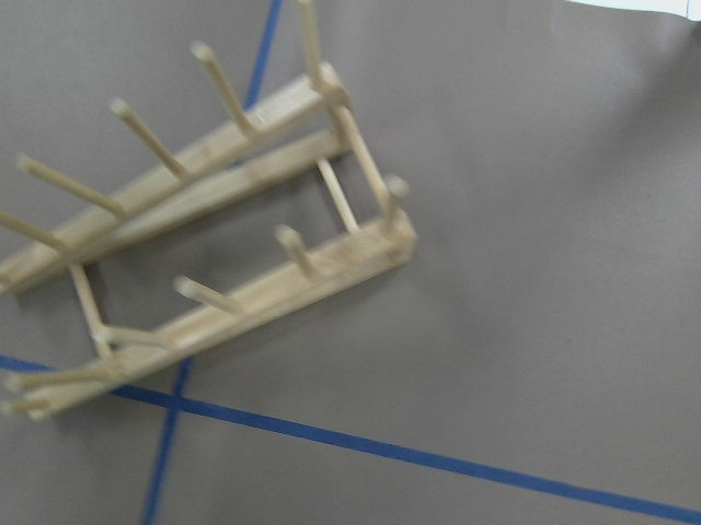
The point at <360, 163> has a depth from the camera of 386 mm.
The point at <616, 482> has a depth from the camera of 365 mm.
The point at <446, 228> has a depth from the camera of 405 mm.
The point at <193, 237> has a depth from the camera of 413 mm.
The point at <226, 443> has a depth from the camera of 382 mm.
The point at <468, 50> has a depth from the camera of 434 mm.
